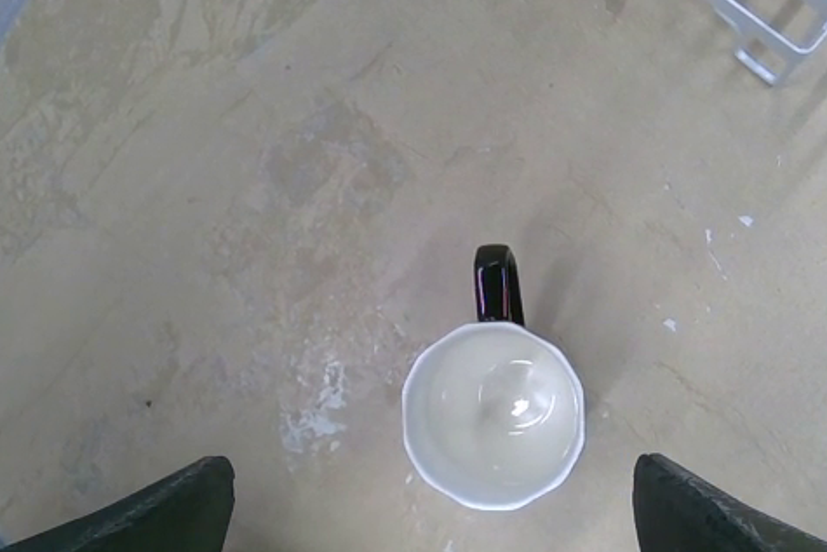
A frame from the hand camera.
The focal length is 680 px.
Tell me whether the mug at 491,396 or the dish rack at 766,4 is closer to the end effector's fingertips.
(A) the dish rack
(B) the mug

B

